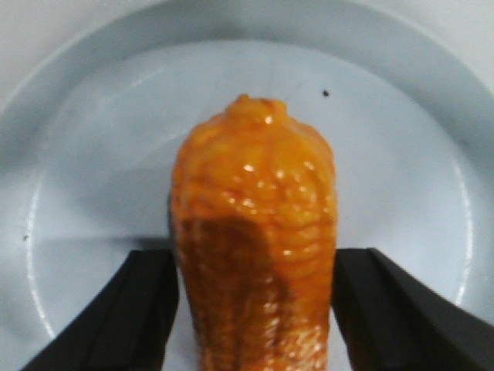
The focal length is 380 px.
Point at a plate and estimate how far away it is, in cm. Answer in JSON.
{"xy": [95, 127], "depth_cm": 12.0}
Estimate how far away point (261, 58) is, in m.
0.114
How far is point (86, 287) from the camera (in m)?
0.133
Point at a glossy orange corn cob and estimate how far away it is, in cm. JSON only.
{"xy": [255, 195], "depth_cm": 9.3}
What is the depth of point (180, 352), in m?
0.141
